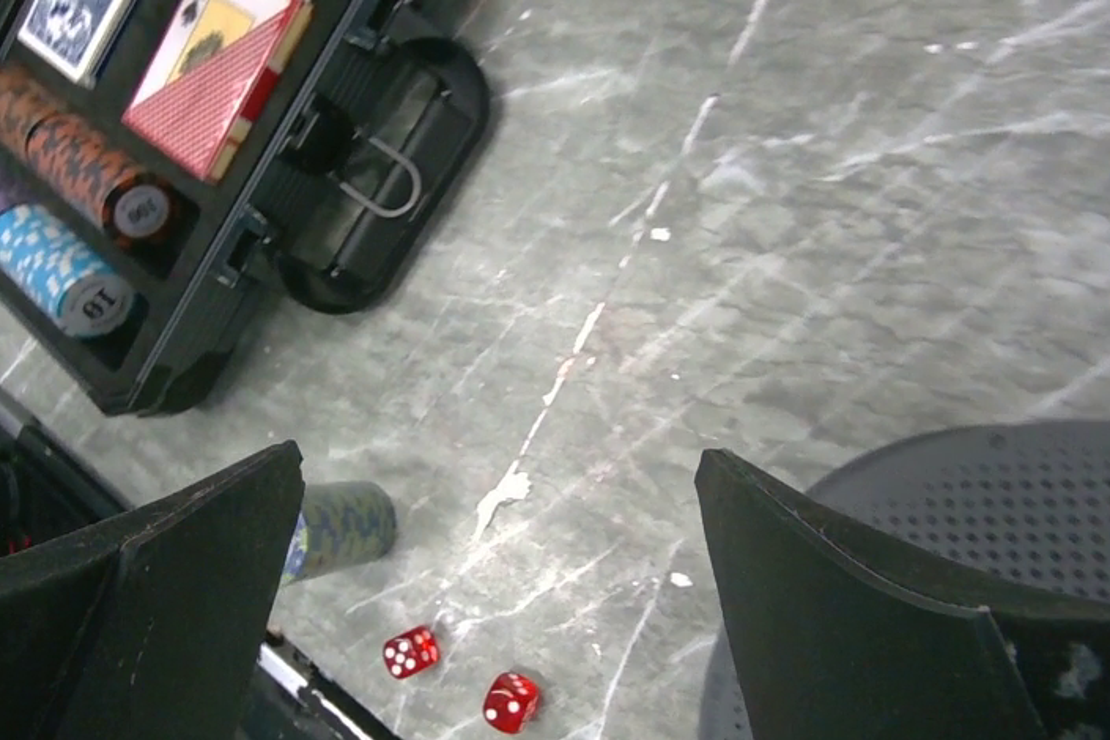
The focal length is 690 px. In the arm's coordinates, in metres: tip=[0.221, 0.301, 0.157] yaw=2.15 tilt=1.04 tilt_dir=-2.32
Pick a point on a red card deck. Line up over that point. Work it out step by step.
Red card deck: at (229, 43)
Spot straight below the gripper: (643, 459)
Gap right in the picture ≈ -0.166 m
Gap up in the picture ≈ 0.184 m
Picture right, in the arm's axes = (cos(yaw), sin(yaw)) = (cos(2.15), sin(2.15)) = (-0.547, 0.837)
Picture up, in the arm's axes = (-sin(yaw), cos(yaw)) = (-0.837, -0.547)
Move = gap right × picture right + gap up × picture up = -0.166 × (-0.547, 0.837) + 0.184 × (-0.837, -0.547) = (-0.063, -0.240) m
Goal = tip + move = (0.221, 0.301) + (-0.063, -0.240) = (0.158, 0.061) m
Length of the move = √((-0.063)² + (-0.240)²) = 0.248 m
Lined up before the move (within 0.02 m)? 0.248 ≥ 0.02, so no
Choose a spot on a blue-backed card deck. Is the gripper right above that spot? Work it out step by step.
Blue-backed card deck: at (81, 46)
Spot straight below the gripper: (643, 459)
Gap right in the picture ≈ -0.266 m
Gap up in the picture ≈ 0.206 m
Picture right, in the arm's axes = (cos(yaw), sin(yaw)) = (cos(2.15), sin(2.15)) = (-0.547, 0.837)
Picture up, in the arm's axes = (-sin(yaw), cos(yaw)) = (-0.837, -0.547)
Move = gap right × picture right + gap up × picture up = -0.266 × (-0.547, 0.837) + 0.206 × (-0.837, -0.547) = (-0.027, -0.335) m
Goal = tip + move = (0.221, 0.301) + (-0.027, -0.335) = (0.194, -0.034) m
Length of the move = √((-0.027)² + (-0.335)²) = 0.336 m
Lined up (within 0.02 m)? 0.336 ≥ 0.02, so no
